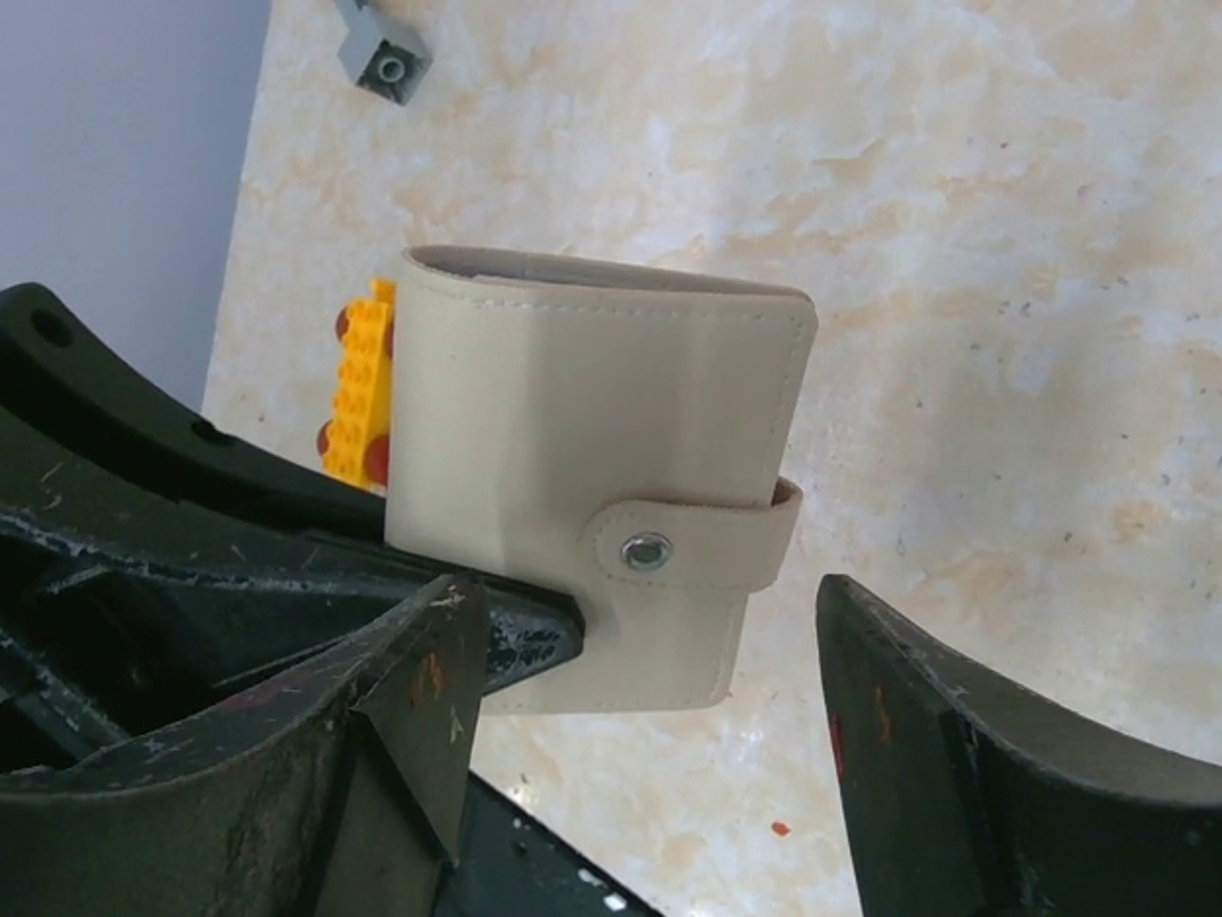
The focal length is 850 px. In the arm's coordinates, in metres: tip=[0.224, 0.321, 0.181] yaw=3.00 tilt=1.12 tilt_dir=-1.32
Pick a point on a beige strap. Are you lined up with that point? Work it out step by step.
Beige strap: pixel (721, 543)
Going straight down, the gripper lands at: (735, 591)
Offset right in the image ≈ 0.001 m
Offset up in the image ≈ 0.009 m
Image right, in the arm's axes = (cos(yaw), sin(yaw)) = (cos(3.00), sin(3.00)) = (-0.990, 0.141)
Image up, in the arm's axes = (-sin(yaw), cos(yaw)) = (-0.141, -0.990)
Move = offset right · image right + offset up · image up = 0.001 · (-0.990, 0.141) + 0.009 · (-0.141, -0.990) = (-0.002, -0.009) m
Target = tip + move = (0.224, 0.321) + (-0.002, -0.009) = (0.222, 0.312) m
Distance to move = √((-0.002)² + (-0.009)²) = 0.009 m
Lined up (within 0.02 m)? 0.009 < 0.02, so yes
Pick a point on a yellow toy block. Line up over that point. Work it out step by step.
Yellow toy block: pixel (359, 422)
Going straight down, the gripper lands at: (735, 591)
Offset right in the image ≈ -0.294 m
Offset up in the image ≈ 0.081 m
Image right, in the arm's axes = (cos(yaw), sin(yaw)) = (cos(3.00), sin(3.00)) = (-0.990, 0.141)
Image up, in the arm's axes = (-sin(yaw), cos(yaw)) = (-0.141, -0.990)
Move = offset right · image right + offset up · image up = -0.294 · (-0.990, 0.141) + 0.081 · (-0.141, -0.990) = (0.280, -0.122) m
Target = tip + move = (0.224, 0.321) + (0.280, -0.122) = (0.504, 0.199) m
Distance to move = √(0.280² + (-0.122)²) = 0.305 m
Already lined up (within 0.02 m)? 0.305 ≥ 0.02, so no
